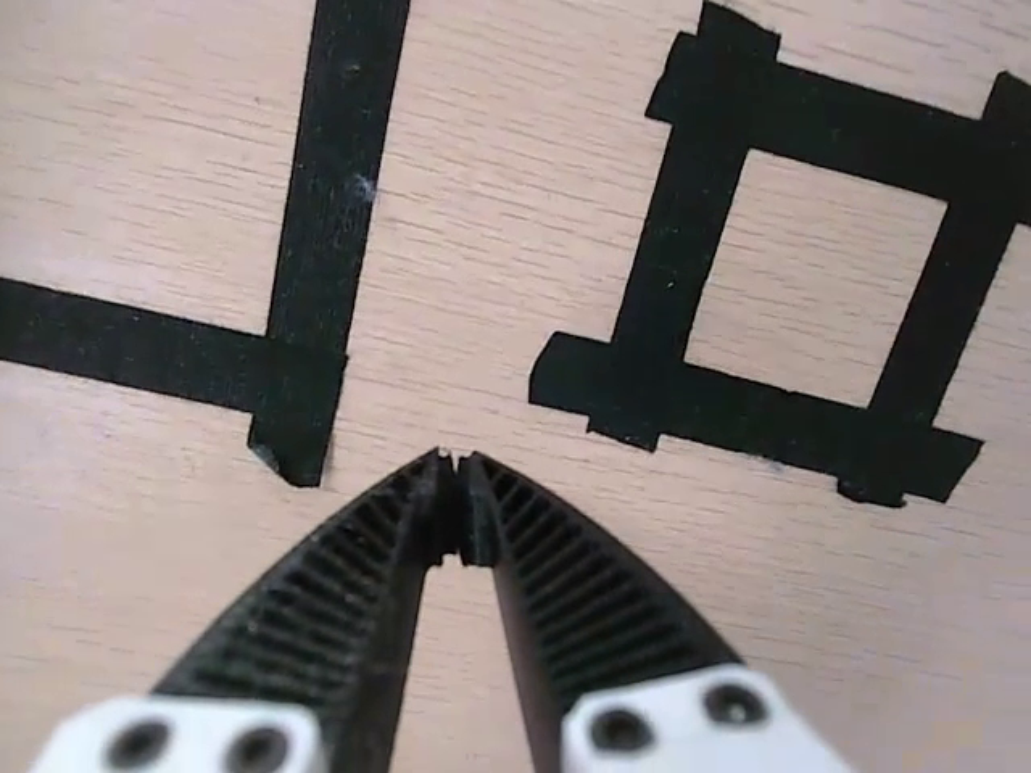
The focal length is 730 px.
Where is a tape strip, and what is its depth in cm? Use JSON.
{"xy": [728, 97], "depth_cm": 16.5}
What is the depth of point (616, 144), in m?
0.165
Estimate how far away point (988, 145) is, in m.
0.172
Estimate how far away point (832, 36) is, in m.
0.163
